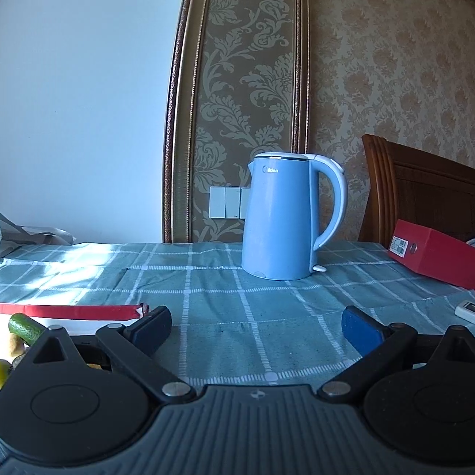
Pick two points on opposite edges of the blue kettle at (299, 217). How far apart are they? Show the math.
True size ≈ 18.4 cm
Edge pixels: (245, 213), (341, 221)
Size in pixels = √((341 - 245)² + (221 - 213)²) = 96 px
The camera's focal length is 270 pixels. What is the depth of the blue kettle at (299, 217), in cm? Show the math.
Distance from the camera = focal length × true size / size in pixels = 270 × 18.4 / 96 = 51.8 cm
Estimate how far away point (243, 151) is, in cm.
74.7
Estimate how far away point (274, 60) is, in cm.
69.6
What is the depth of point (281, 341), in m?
0.32
